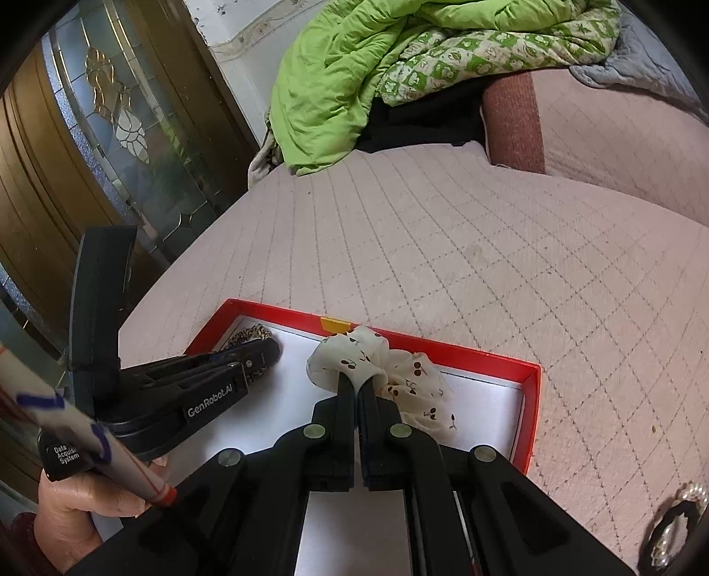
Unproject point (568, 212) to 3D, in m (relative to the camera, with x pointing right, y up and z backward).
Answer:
(0.255, 0.109, -0.228)

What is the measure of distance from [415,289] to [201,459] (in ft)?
0.73

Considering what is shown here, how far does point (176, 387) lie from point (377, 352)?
0.10 m

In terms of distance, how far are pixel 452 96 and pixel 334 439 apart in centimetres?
52.8

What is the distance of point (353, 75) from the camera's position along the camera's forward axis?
1.233 feet

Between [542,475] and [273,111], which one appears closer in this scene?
[542,475]

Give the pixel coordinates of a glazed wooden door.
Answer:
[89, 132]

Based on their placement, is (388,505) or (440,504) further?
(388,505)

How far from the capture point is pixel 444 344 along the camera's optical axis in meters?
0.15

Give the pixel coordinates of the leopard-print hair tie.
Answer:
(248, 332)

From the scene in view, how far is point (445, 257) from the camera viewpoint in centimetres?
24.1

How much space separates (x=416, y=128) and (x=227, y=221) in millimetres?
424

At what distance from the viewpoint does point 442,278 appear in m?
0.23

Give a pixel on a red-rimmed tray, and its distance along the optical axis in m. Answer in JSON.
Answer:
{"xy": [443, 348], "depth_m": 0.150}

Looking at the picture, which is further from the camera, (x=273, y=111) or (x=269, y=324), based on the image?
(x=273, y=111)

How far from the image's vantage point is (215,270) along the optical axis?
37.5cm

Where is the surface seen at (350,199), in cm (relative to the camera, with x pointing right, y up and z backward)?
(0.1, 15.4, -37.4)

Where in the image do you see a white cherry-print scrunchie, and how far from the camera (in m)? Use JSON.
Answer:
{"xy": [399, 367], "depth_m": 0.139}

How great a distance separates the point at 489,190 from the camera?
0.987 ft

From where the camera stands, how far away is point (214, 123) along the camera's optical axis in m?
0.75

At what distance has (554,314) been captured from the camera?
16.4 cm
